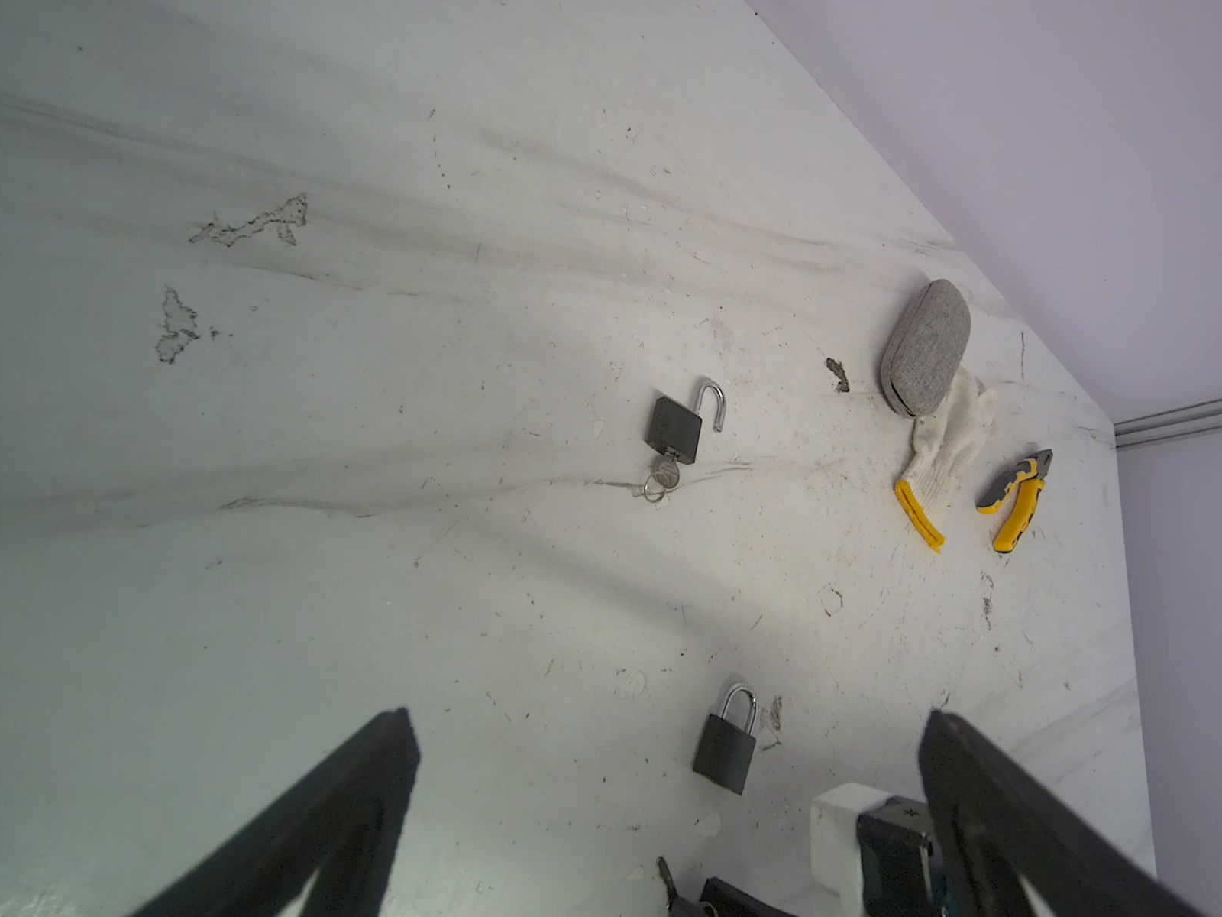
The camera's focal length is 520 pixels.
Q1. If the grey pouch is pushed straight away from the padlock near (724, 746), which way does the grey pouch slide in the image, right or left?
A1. Right.

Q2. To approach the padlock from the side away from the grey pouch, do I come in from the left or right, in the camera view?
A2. Left.

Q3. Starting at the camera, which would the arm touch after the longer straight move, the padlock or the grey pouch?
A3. The grey pouch.

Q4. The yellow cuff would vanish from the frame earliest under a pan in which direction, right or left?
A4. Left.

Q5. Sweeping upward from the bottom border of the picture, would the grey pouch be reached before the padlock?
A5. No.

